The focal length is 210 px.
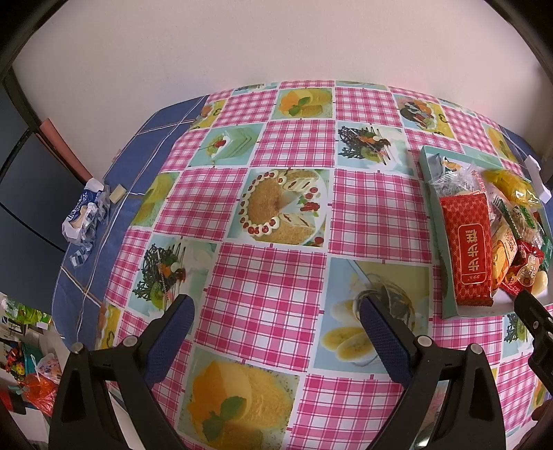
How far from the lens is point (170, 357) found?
0.253 feet

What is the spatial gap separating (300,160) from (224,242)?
0.155 m

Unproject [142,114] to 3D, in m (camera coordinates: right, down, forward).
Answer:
(-0.477, -0.442, 0.556)

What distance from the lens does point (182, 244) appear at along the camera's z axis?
0.857 feet

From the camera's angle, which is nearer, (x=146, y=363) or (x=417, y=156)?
(x=146, y=363)

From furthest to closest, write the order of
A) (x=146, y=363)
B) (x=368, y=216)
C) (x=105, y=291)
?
(x=105, y=291) → (x=368, y=216) → (x=146, y=363)

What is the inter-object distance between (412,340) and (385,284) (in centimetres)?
14.0

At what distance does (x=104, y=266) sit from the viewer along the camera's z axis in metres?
0.276

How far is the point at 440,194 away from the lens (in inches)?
7.26

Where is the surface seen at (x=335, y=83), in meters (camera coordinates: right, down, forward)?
(0.130, -0.336, 0.363)

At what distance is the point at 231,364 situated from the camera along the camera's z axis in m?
0.182

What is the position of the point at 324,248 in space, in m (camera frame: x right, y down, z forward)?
(0.052, 0.012, 0.222)

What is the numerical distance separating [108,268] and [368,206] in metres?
0.401

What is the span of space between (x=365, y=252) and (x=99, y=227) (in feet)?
1.551

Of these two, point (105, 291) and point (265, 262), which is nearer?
point (265, 262)

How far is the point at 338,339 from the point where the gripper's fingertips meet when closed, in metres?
0.097

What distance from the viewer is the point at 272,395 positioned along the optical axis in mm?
161

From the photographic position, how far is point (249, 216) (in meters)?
0.260

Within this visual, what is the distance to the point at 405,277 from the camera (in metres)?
0.189

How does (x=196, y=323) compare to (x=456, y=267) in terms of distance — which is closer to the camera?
(x=456, y=267)

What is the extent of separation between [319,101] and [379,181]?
0.735ft

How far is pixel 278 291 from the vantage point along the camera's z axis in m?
0.210

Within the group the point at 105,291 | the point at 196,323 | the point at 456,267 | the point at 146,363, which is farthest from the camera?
the point at 105,291

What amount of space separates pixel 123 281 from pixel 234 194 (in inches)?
8.33

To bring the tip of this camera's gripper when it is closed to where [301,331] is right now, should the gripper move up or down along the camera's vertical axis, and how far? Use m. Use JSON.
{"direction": "down", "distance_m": 0.054}

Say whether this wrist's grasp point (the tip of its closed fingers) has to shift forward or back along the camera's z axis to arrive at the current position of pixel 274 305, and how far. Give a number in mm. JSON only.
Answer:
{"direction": "forward", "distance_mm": 75}

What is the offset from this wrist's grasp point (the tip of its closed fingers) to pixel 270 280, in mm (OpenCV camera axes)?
(-5, 10, 87)
